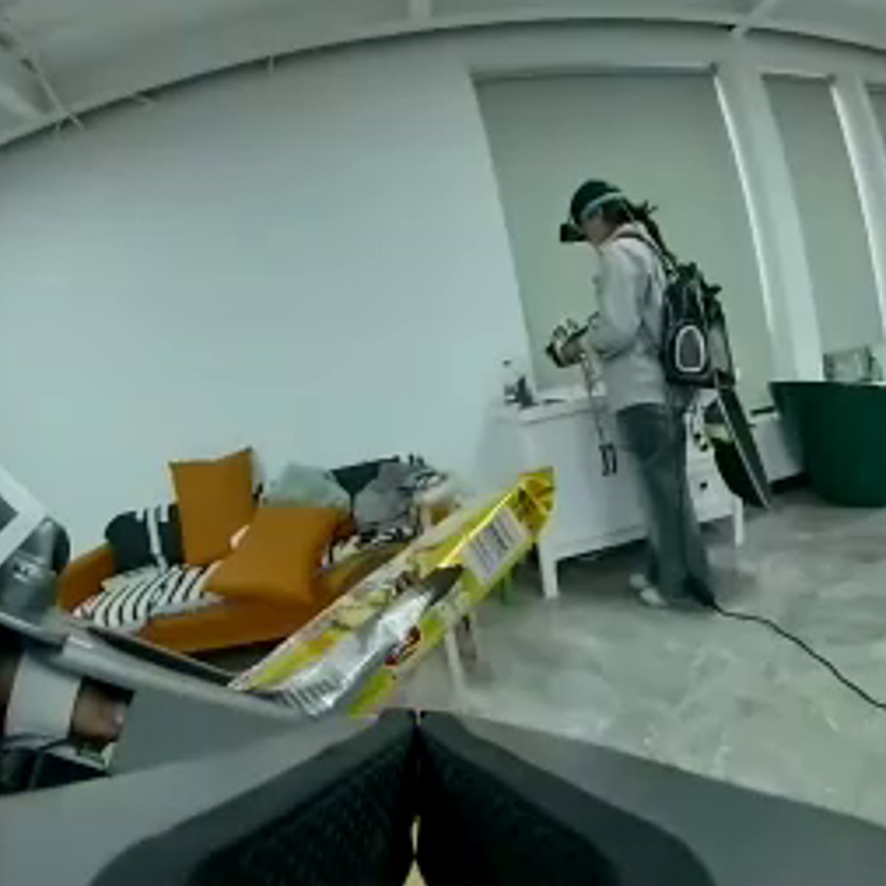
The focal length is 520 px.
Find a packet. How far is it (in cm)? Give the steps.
Location: (407, 579)
Edge pixels: (381, 568), (442, 645)
Size in the image = √((442 - 381)² + (645 - 568)²) = 98 px
Physical size ≈ 4.2 cm
Distance from the camera = focal length · physical size / size in the image = 520 · 4.2 / 98 = 22.3 cm
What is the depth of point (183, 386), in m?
2.37
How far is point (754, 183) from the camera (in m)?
2.53
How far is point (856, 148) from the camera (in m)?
2.55
